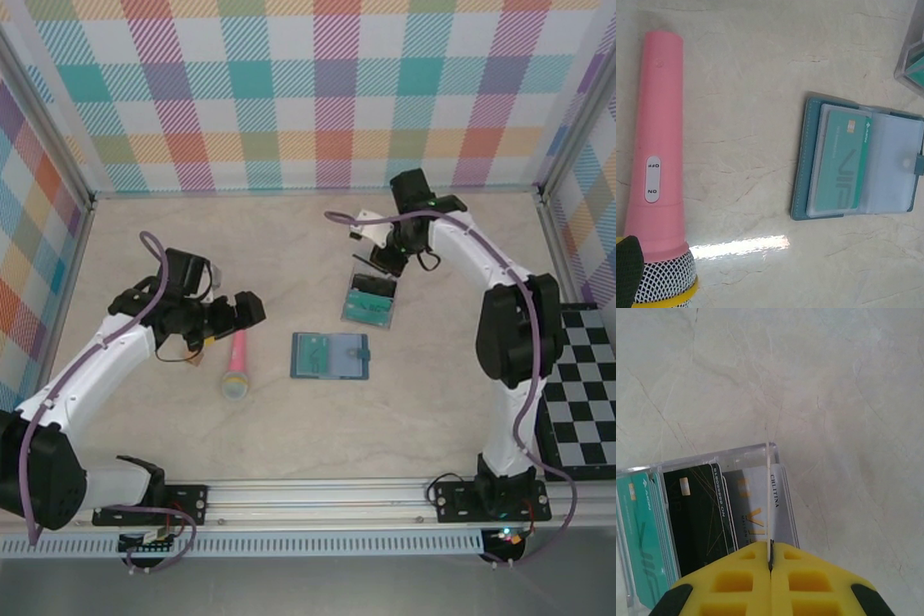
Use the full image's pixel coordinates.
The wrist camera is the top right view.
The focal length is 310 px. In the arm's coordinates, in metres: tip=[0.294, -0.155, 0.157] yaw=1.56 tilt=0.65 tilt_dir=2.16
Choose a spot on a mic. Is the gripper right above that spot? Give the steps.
Mic: at (662, 145)
Where the gripper would land: (683, 173)
Error right in the picture ≈ -0.017 m
Error up in the picture ≈ 0.024 m
Picture right, in the arm's axes = (cos(yaw), sin(yaw)) = (cos(1.56), sin(1.56)) = (0.011, 1.000)
Picture up, in the arm's axes = (-sin(yaw), cos(yaw)) = (-1.000, 0.011)
Move = error right × picture right + error up × picture up = -0.017 × (0.011, 1.000) + 0.024 × (-1.000, 0.011) = (-0.024, -0.017) m
Goal = tip + move = (0.294, -0.155) + (-0.024, -0.017) = (0.270, -0.172) m
Distance to move = √((-0.024)² + (-0.017)²) = 0.029 m
Lined up (within 0.02 m)? 0.029 ≥ 0.02, so no
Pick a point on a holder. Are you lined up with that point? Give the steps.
Holder: at (800, 185)
Where the gripper would land: (683, 173)
Error right in the picture ≈ 0.091 m
Error up in the picture ≈ -0.019 m
Picture right, in the arm's axes = (cos(yaw), sin(yaw)) = (cos(1.56), sin(1.56)) = (0.011, 1.000)
Picture up, in the arm's axes = (-sin(yaw), cos(yaw)) = (-1.000, 0.011)
Move = error right × picture right + error up × picture up = 0.091 × (0.011, 1.000) + (-0.019) × (-1.000, 0.011) = (0.020, 0.091) m
Goal = tip + move = (0.294, -0.155) + (0.020, 0.091) = (0.314, -0.064) m
Distance to move = √(0.020² + 0.091²) = 0.093 m
Lined up (within 0.02 m)? 0.093 ≥ 0.02, so no
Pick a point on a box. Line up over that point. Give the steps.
Box: at (916, 45)
Where the gripper would land: (683, 173)
Error right in the picture ≈ 0.223 m
Error up in the picture ≈ 0.104 m
Picture right, in the arm's axes = (cos(yaw), sin(yaw)) = (cos(1.56), sin(1.56)) = (0.011, 1.000)
Picture up, in the arm's axes = (-sin(yaw), cos(yaw)) = (-1.000, 0.011)
Move = error right × picture right + error up × picture up = 0.223 × (0.011, 1.000) + 0.104 × (-1.000, 0.011) = (-0.102, 0.224) m
Goal = tip + move = (0.294, -0.155) + (-0.102, 0.224) = (0.192, 0.069) m
Distance to move = √((-0.102)² + 0.224²) = 0.246 m
Lined up before the move (within 0.02 m)? 0.246 ≥ 0.02, so no
